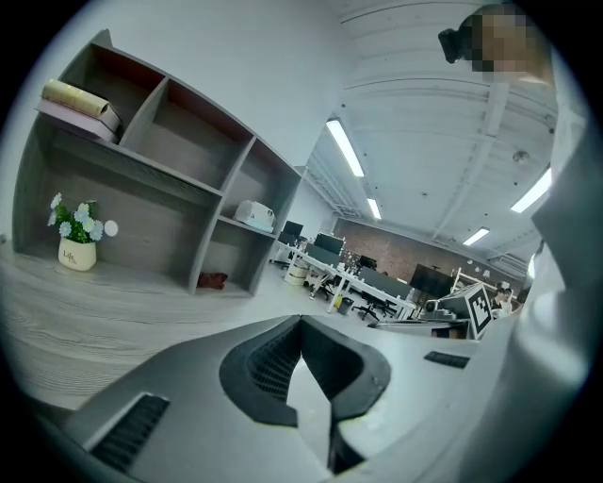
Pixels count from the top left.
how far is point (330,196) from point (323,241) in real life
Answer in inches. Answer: I'd say 89.0 inches.
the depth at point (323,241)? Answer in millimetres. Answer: It's roughly 2935 millimetres from the lens.
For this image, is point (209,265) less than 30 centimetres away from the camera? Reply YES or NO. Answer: NO
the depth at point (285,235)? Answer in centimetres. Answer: It's about 346.8 centimetres away.
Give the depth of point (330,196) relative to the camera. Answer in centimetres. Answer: That's 456.8 centimetres.
